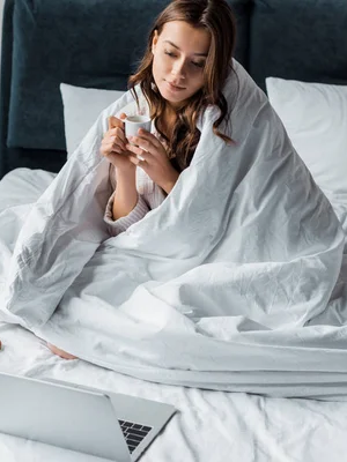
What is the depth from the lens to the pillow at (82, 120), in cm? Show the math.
Edge pixels: (123, 91), (67, 156)
Actual span parallel to the image plane ~ 30.1 cm
Span in the image = sqrt((123 - 67)**2 + (156 - 91)**2) = 86 px
Focal length ~ 890 px
Distance = focal length * actual span / span in the image = 890 * 30.1 / 86 = 311.5 cm
